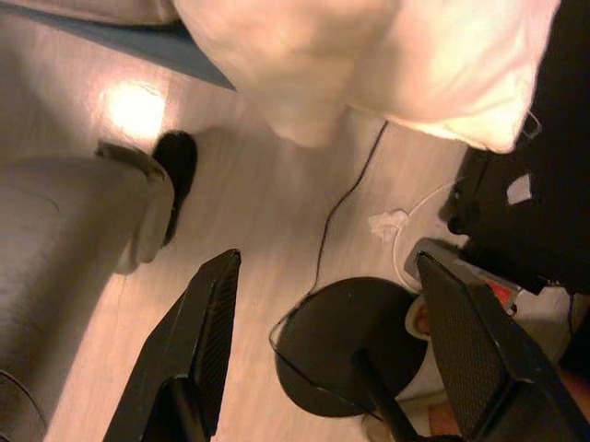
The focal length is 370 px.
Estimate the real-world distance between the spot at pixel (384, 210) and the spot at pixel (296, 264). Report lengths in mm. 206
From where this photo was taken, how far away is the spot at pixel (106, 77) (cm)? 56.1
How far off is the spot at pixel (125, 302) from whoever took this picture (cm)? 66.7
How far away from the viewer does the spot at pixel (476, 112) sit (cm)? 19.4
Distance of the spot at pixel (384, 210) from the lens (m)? 0.741
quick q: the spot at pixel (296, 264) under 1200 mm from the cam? Yes
